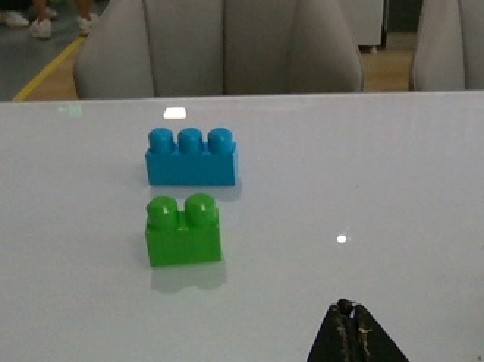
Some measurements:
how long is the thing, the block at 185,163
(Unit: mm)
96 millimeters
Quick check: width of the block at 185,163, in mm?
62 millimeters
